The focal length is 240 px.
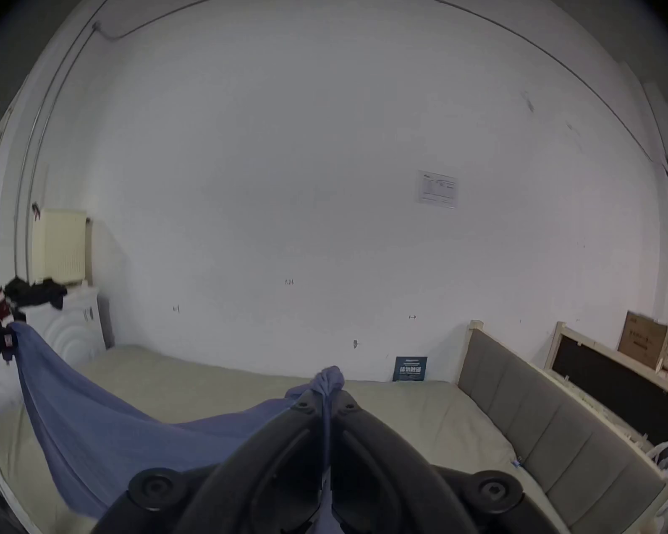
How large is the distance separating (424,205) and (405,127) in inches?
16.03

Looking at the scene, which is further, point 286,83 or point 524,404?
point 286,83

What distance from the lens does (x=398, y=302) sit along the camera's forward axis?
3.612ft

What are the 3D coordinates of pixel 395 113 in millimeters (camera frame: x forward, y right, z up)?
(1019, 304, 775)

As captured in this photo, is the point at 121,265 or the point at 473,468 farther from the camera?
the point at 121,265

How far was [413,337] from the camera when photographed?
3.660 ft

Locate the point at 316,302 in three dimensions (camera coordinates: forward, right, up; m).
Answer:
(1.094, -0.082, -0.163)

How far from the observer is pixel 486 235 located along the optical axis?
107.8cm

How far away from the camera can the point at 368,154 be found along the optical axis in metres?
1.041

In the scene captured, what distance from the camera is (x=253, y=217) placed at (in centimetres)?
106.2

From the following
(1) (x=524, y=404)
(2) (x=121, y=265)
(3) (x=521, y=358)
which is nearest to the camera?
(1) (x=524, y=404)

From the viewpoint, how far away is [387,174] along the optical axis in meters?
1.050

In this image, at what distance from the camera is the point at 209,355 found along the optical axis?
110.3 cm

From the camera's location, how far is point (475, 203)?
41.89 inches

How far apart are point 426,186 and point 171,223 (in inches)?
50.94

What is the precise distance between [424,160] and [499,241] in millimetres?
584

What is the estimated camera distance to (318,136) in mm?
1031

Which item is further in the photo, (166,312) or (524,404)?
(166,312)

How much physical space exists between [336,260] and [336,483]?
1017 millimetres

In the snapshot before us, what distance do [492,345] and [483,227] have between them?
590 mm

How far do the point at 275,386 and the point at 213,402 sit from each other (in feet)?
0.967

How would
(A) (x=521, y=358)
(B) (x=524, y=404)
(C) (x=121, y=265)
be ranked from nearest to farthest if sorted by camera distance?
1. (B) (x=524, y=404)
2. (A) (x=521, y=358)
3. (C) (x=121, y=265)

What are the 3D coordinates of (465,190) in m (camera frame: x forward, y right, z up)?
(1.058, 0.659, 0.399)
